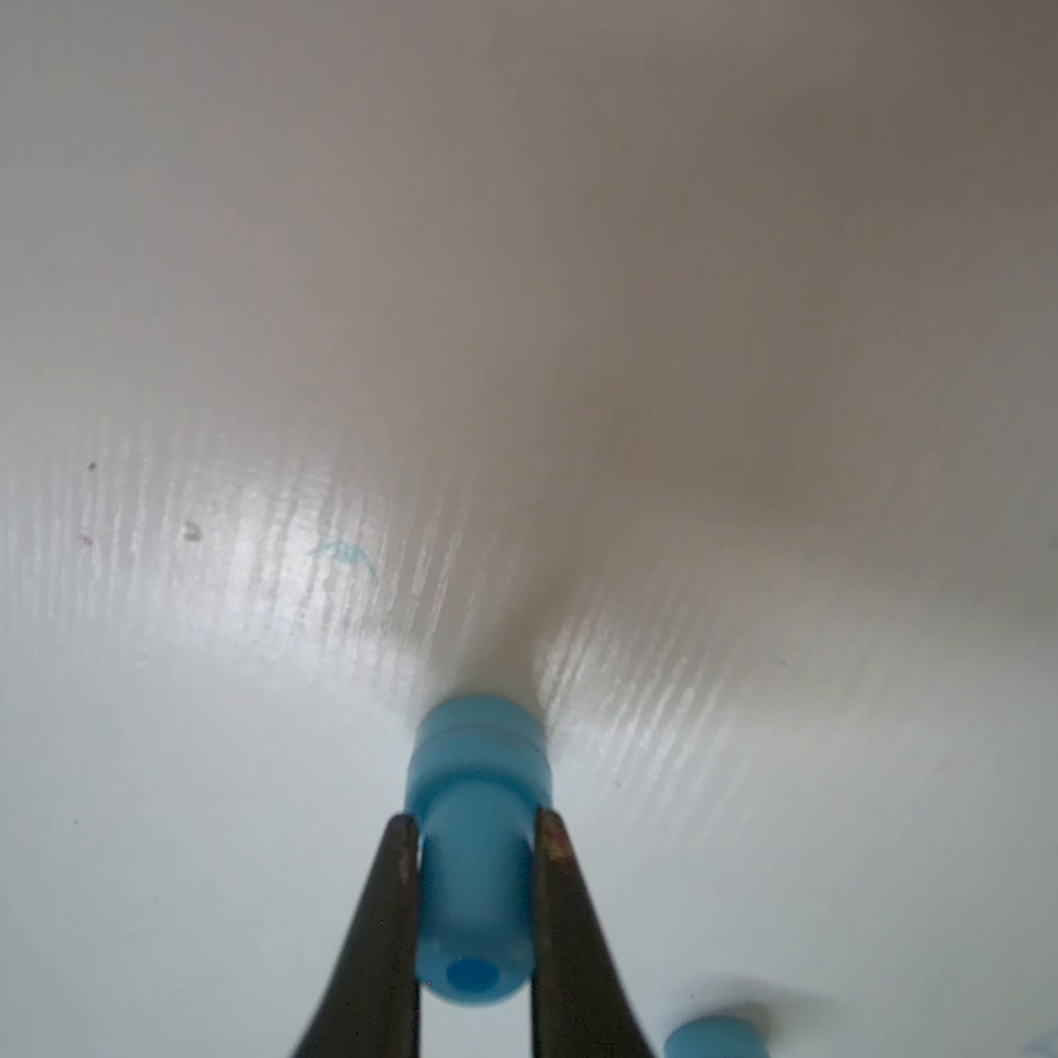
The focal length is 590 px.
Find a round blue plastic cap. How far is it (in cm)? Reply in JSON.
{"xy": [481, 762], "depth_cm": 9.8}
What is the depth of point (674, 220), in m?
0.079
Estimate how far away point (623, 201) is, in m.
0.078
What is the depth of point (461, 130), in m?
0.074
